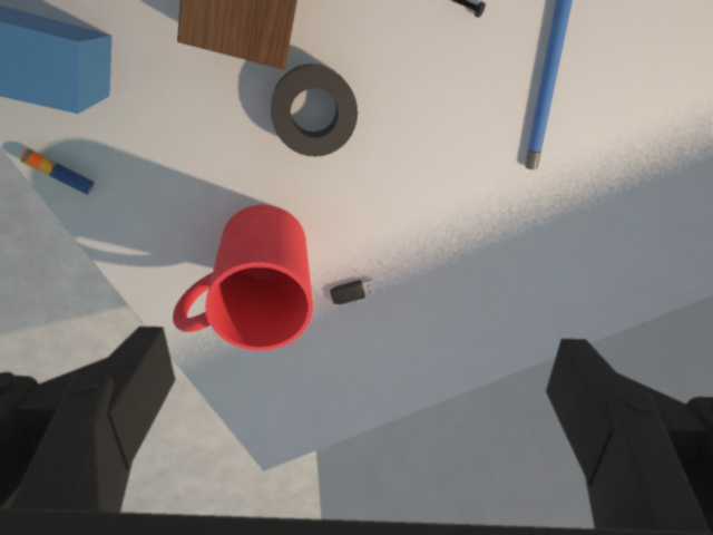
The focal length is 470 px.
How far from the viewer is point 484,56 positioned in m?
0.331

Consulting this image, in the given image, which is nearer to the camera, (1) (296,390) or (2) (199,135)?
(2) (199,135)

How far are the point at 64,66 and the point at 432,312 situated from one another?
32.6 centimetres

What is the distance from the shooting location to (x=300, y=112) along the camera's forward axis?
0.332 metres

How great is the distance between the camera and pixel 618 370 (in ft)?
2.167

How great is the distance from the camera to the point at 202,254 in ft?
1.229

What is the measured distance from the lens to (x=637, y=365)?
2.154 ft

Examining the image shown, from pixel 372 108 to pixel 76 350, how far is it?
133.4cm

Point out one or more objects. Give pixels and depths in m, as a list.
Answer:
- pen (548, 81): 0.336 m
- plug (352, 291): 0.402 m
- battery (57, 172): 0.320 m
- bolt (472, 7): 0.310 m
- mug (259, 292): 0.369 m

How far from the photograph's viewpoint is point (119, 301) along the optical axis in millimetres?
1286

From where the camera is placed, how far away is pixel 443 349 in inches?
18.03

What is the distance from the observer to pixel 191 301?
13.64 inches

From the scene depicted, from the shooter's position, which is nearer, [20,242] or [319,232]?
[319,232]

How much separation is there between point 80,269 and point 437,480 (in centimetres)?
105.2

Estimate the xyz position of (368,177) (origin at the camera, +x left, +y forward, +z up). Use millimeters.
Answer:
(-9, 363, 69)

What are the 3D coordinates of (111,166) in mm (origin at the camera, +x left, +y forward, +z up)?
(172, 332, 71)

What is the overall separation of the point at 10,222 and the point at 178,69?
1.101m

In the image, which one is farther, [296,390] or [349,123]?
[296,390]
